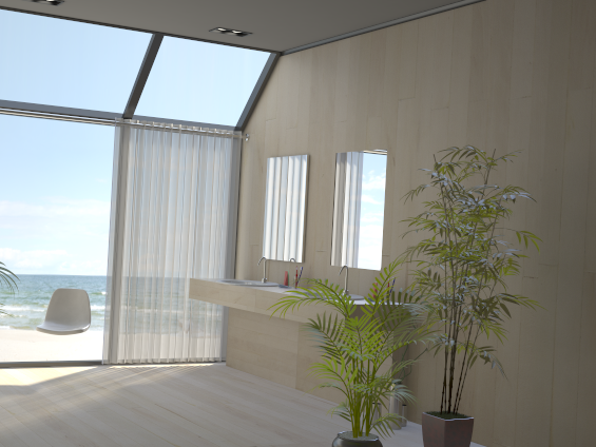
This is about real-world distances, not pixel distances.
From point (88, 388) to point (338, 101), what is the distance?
2.86 m

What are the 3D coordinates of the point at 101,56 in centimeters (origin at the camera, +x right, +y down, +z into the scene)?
(-378, -322, 1788)

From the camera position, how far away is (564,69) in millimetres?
5250

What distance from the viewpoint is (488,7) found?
580cm

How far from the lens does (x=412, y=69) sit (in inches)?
253

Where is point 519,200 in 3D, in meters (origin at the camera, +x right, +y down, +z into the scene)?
(1.29, -0.13, 5.50)

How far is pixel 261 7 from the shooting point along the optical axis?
644cm

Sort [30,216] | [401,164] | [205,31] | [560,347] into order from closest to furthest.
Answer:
[560,347] → [401,164] → [205,31] → [30,216]

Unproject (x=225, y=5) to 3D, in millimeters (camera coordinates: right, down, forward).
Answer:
(-503, -1502, 6425)

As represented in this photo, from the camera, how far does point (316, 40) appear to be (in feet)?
24.4

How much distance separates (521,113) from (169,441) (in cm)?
278

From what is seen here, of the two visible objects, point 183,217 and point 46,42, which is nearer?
point 183,217

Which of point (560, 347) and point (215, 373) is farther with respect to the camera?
point (215, 373)

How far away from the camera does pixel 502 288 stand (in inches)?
220

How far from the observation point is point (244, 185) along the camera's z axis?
8456mm

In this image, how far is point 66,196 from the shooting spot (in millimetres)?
17716

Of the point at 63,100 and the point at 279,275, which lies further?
the point at 63,100

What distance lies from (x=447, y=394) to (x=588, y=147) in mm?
1834

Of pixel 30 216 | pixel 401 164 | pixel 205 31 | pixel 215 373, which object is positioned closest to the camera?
pixel 401 164

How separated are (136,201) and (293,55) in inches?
71.7

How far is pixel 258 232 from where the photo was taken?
26.8 ft

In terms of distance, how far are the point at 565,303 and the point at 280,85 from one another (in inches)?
143

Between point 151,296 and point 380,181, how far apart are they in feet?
8.11
